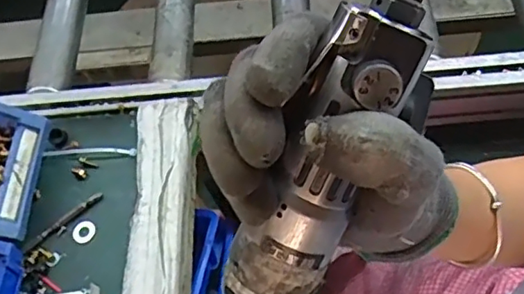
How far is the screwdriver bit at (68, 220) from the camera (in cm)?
51.7
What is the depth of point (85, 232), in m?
0.512
